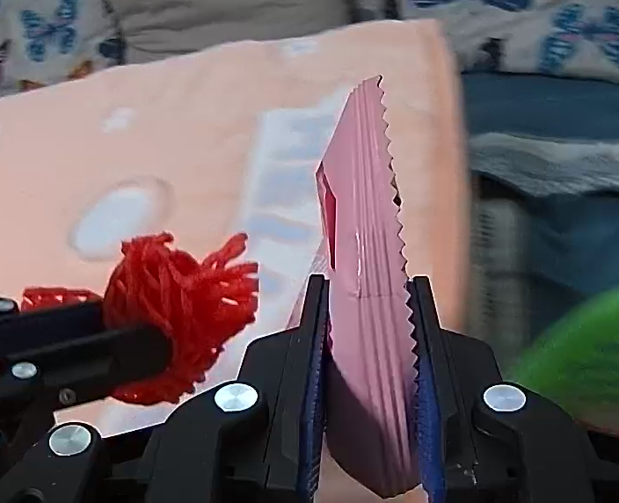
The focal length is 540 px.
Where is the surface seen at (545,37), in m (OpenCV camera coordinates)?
(0.451, -0.401, 0.906)

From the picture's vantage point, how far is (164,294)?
0.173 meters

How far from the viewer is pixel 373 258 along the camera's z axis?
96mm

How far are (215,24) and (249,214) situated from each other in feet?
3.018

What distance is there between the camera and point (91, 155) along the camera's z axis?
514mm

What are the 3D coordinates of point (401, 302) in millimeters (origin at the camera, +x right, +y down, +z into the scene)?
(16, 9, 96)

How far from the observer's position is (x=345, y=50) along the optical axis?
20.81 inches

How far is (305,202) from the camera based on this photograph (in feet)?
1.291

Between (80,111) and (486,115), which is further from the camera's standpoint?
(486,115)

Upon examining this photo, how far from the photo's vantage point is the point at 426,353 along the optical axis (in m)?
0.096

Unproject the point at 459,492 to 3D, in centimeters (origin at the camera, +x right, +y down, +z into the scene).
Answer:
(2.0, 3.5, 7.0)

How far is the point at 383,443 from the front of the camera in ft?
0.310

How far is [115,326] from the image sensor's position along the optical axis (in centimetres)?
17.2

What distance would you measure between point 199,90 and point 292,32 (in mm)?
671

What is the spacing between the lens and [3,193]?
51.0cm

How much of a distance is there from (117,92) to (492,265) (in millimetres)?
516

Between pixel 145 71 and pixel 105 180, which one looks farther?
pixel 145 71

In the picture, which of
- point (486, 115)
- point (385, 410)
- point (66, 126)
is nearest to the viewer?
point (385, 410)

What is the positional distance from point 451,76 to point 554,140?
1.444ft

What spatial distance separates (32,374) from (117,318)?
0.044 metres

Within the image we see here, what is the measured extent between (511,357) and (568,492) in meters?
0.567

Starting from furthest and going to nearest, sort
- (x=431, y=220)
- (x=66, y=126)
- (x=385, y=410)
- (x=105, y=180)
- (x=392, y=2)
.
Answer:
(x=392, y=2) > (x=66, y=126) > (x=105, y=180) > (x=431, y=220) > (x=385, y=410)

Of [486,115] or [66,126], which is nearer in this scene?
[66,126]
